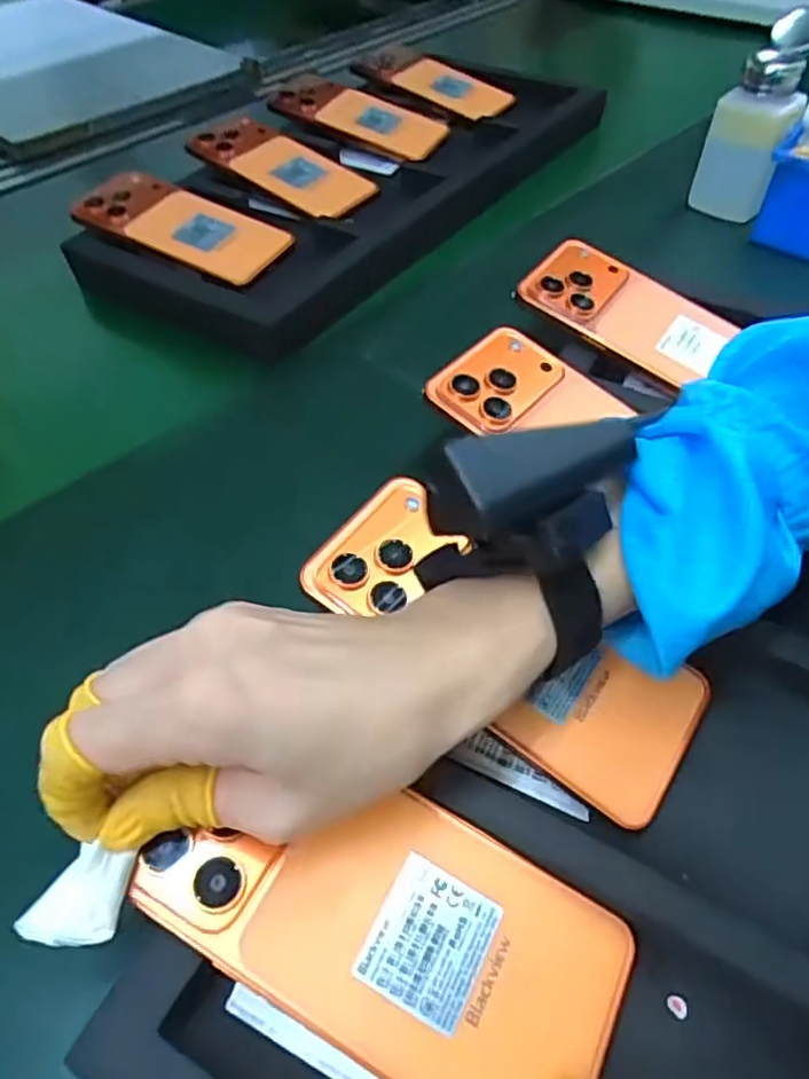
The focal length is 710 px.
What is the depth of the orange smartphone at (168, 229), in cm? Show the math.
Edges: (91, 191), (271, 264)
True span across the line of sight ≈ 14.6 cm
Span in pixels = √((271 - 91)² + (264 - 191)²) = 194 px
Depth = focal length × true span / span in pixels = 710 × 14.6 / 194 = 53.4 cm
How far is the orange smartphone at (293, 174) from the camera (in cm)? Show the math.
Edges: (209, 129), (356, 207)
True span across the line of sight ≈ 14.0 cm
Span in pixels = √((356 - 209)² + (207 - 129)²) = 166 px
Depth = focal length × true span / span in pixels = 710 × 14.0 / 166 = 59.9 cm
